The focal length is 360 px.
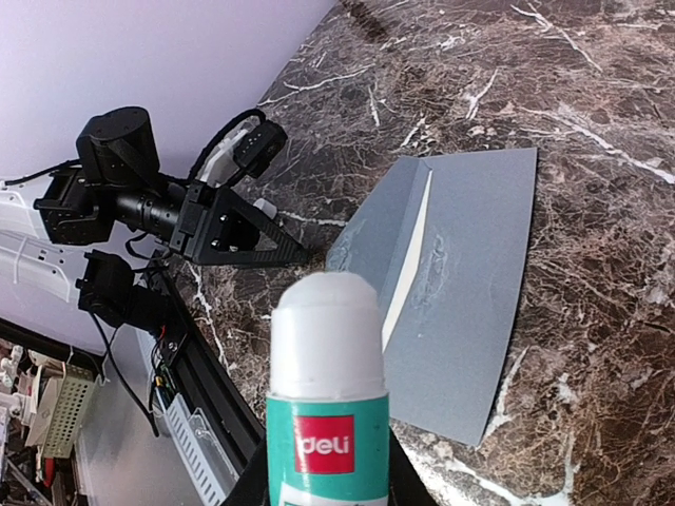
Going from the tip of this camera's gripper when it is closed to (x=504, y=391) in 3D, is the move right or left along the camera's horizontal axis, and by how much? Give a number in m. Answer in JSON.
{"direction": "right", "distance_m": 0.108}

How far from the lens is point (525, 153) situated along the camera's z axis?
0.812ft

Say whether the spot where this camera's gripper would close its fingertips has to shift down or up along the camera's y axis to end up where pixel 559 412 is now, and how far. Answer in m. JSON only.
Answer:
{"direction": "down", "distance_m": 0.040}

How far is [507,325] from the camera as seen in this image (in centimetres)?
20.8

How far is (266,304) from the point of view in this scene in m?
0.377

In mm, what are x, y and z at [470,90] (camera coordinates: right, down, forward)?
(141, -161, 312)

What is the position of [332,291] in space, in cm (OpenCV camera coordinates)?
(0.1, 0.6, 6.1)

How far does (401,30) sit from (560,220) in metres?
0.379

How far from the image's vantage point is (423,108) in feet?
1.134

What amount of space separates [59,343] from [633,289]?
0.885 metres

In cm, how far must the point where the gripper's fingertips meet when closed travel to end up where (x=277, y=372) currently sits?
4.8

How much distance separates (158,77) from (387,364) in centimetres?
62.7

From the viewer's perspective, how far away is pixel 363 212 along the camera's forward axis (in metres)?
0.317

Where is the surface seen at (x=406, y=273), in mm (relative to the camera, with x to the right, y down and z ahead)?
(61, 15, 275)

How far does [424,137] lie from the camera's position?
32.8cm

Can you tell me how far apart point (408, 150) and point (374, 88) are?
13.7cm

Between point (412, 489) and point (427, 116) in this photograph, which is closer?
point (412, 489)

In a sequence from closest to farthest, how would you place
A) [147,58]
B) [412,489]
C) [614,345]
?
[412,489], [614,345], [147,58]

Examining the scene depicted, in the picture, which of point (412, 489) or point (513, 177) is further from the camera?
point (513, 177)

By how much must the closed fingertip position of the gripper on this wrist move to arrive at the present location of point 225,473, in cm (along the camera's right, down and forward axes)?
(-10.2, 16.7, 21.1)

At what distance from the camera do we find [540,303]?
0.201 metres

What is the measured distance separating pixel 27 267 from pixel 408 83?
20.38 inches

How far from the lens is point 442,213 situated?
0.277 metres

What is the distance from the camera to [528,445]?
0.551 ft

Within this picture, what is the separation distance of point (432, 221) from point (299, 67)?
476 millimetres

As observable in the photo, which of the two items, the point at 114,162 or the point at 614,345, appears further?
the point at 114,162

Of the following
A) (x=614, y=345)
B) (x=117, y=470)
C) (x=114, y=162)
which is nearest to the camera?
(x=614, y=345)
